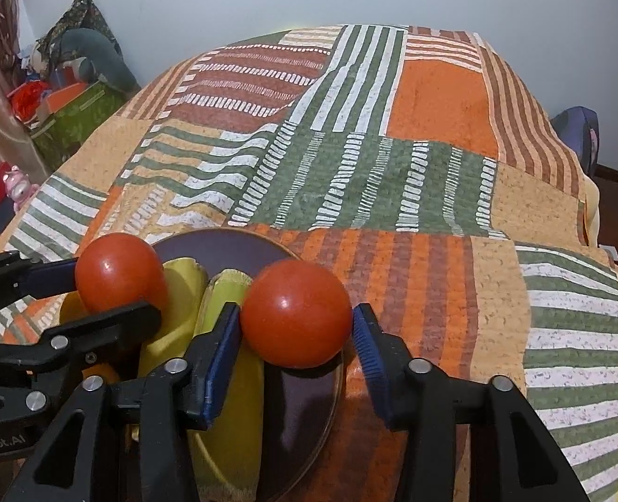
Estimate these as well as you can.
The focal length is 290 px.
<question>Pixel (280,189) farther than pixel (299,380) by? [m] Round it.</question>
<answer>My estimate is 0.12 metres.</answer>
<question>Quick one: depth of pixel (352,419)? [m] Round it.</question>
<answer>Close to 0.12 metres.</answer>
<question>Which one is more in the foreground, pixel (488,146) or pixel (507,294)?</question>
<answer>It's pixel (507,294).</answer>
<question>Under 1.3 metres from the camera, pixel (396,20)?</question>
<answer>yes</answer>
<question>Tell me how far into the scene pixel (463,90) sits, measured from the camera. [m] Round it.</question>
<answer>Around 0.27 metres.</answer>
